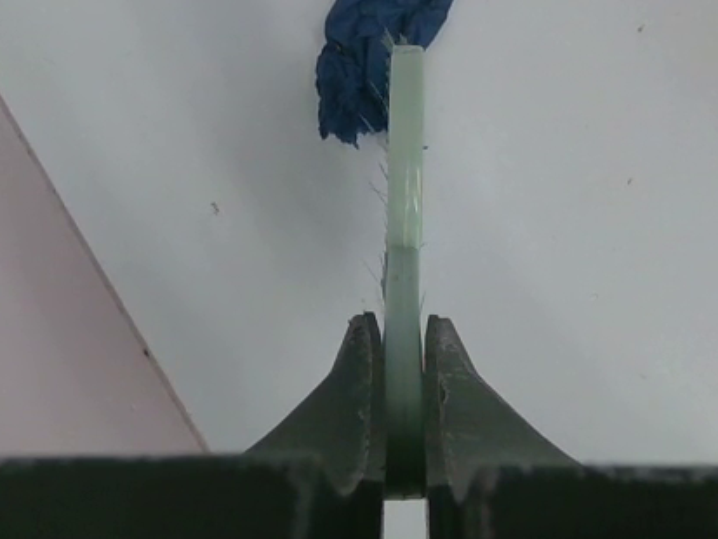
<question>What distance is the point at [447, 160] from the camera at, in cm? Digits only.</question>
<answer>35.7</answer>
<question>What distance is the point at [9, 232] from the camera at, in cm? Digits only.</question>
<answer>49.8</answer>
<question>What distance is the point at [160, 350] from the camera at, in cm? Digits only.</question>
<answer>47.3</answer>
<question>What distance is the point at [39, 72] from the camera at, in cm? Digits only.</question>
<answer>45.8</answer>
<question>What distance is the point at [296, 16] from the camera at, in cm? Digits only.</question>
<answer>37.3</answer>
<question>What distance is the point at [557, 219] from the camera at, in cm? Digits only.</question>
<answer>34.1</answer>
